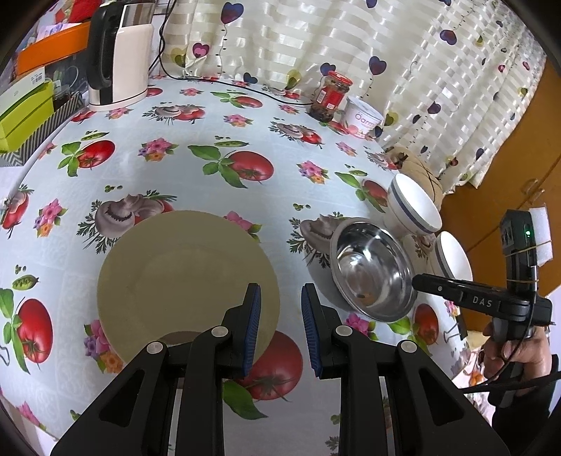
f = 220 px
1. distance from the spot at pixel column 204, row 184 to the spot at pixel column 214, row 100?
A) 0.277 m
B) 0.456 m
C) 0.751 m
A) 0.277 m
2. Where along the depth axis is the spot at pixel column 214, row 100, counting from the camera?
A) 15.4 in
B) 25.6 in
A) 15.4 in
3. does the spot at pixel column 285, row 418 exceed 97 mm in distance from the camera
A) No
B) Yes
B) Yes
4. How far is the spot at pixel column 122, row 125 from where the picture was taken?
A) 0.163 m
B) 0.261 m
B) 0.261 m
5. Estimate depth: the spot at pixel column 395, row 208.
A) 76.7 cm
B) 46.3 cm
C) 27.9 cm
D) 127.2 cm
C) 27.9 cm
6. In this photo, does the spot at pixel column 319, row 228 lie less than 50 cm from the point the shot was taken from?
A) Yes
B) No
A) Yes
